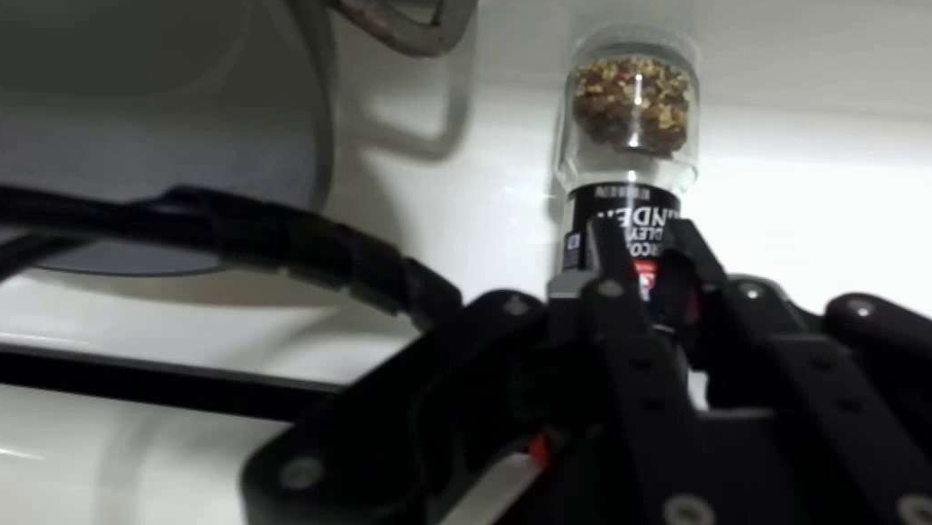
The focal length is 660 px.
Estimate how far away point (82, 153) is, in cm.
17.5
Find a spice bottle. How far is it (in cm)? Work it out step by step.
Location: (626, 152)
Opposite edges: (557, 152), (697, 168)
Apparent span = sqrt((697 - 557)^2 + (168 - 152)^2) = 141 px
Physical span ≈ 4.0 cm
Distance = focal length * physical span / apparent span = 660 * 4.0 / 141 = 18.7 cm
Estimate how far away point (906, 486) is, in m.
0.073
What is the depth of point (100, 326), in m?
0.240
